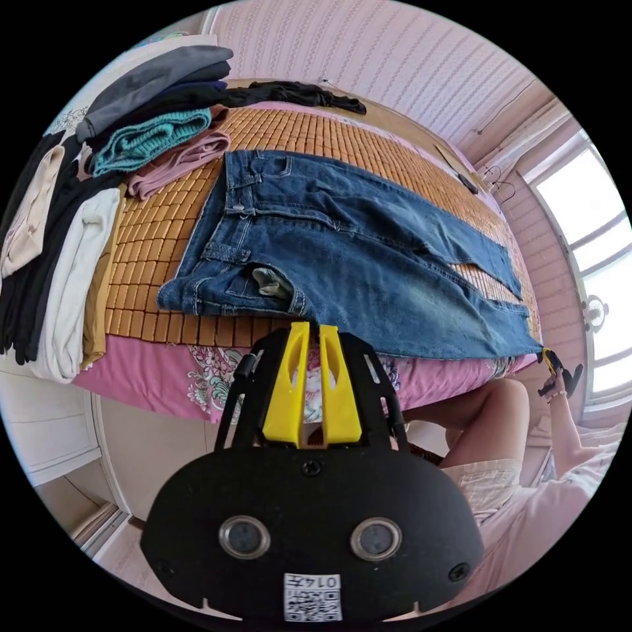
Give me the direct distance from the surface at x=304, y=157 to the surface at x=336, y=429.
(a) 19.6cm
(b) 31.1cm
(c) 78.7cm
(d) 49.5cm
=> (d) 49.5cm
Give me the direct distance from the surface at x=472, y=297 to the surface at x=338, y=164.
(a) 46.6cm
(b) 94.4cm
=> (a) 46.6cm
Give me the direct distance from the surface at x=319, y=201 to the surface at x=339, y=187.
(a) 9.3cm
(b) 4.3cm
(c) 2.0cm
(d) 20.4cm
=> (a) 9.3cm
